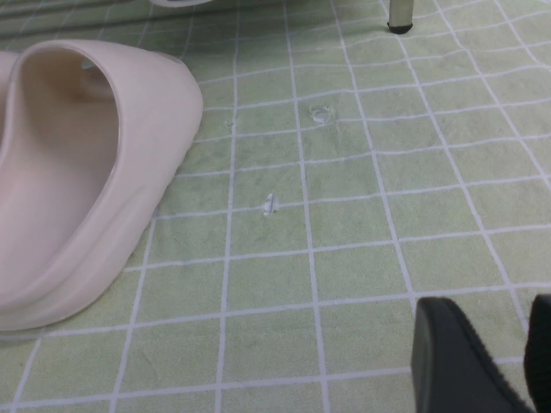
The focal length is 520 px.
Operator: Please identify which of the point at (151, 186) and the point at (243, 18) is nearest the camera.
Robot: the point at (151, 186)
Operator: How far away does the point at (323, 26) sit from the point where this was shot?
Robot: 53.4 cm
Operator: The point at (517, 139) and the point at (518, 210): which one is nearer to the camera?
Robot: the point at (518, 210)
